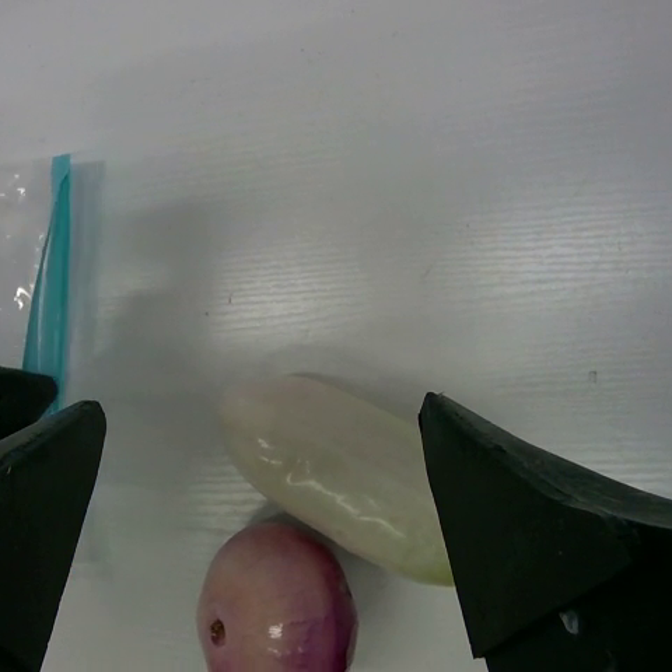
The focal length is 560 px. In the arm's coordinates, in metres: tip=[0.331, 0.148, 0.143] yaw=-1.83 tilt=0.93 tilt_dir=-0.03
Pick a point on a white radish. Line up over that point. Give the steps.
White radish: pixel (325, 454)
Spot straight below the gripper: (328, 389)
Error right in the image ≈ 0.002 m
Error up in the image ≈ -0.024 m
Image right, in the arm's axes = (cos(yaw), sin(yaw)) = (cos(-1.83), sin(-1.83)) = (-0.256, -0.967)
Image up, in the arm's axes = (-sin(yaw), cos(yaw)) = (0.967, -0.256)
Move = error right × image right + error up × image up = 0.002 × (-0.256, -0.967) + (-0.024) × (0.967, -0.256) = (-0.024, 0.004) m
Target = tip + move = (0.331, 0.148) + (-0.024, 0.004) = (0.307, 0.152) m
Length of the move = √((-0.024)² + 0.004²) = 0.024 m
Already lined up (within 0.02 m)? 0.024 ≥ 0.02, so no
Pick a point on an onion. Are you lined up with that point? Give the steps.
Onion: pixel (275, 612)
Spot straight below the gripper: (328, 389)
Error right in the image ≈ -0.015 m
Error up in the image ≈ -0.083 m
Image right, in the arm's axes = (cos(yaw), sin(yaw)) = (cos(-1.83), sin(-1.83)) = (-0.256, -0.967)
Image up, in the arm's axes = (-sin(yaw), cos(yaw)) = (0.967, -0.256)
Move = error right × image right + error up × image up = -0.015 × (-0.256, -0.967) + (-0.083) × (0.967, -0.256) = (-0.076, 0.036) m
Target = tip + move = (0.331, 0.148) + (-0.076, 0.036) = (0.255, 0.184) m
Length of the move = √((-0.076)² + 0.036²) = 0.084 m
Lined up (within 0.02 m)? 0.084 ≥ 0.02, so no
